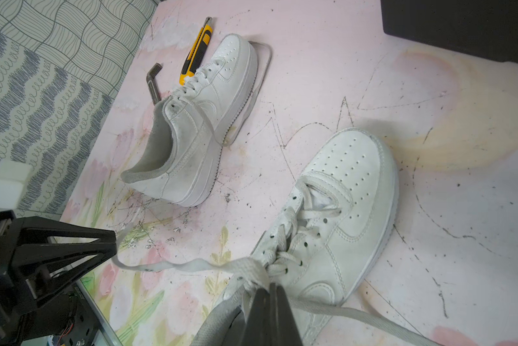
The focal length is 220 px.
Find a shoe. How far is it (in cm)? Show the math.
Location: (176, 169)
Endpoints: (158, 198), (240, 36)
Apparent size = √((240 − 158)² + (198 − 36)²) = 182 px
Actual size ≈ 26.5 cm
Depth = focal length × actual size / apparent size = 220 × 26.5 / 182 = 32.0 cm
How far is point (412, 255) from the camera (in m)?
0.205
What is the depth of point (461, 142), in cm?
21.2
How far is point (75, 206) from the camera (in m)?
0.568
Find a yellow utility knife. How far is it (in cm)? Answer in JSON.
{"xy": [195, 55], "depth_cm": 46.0}
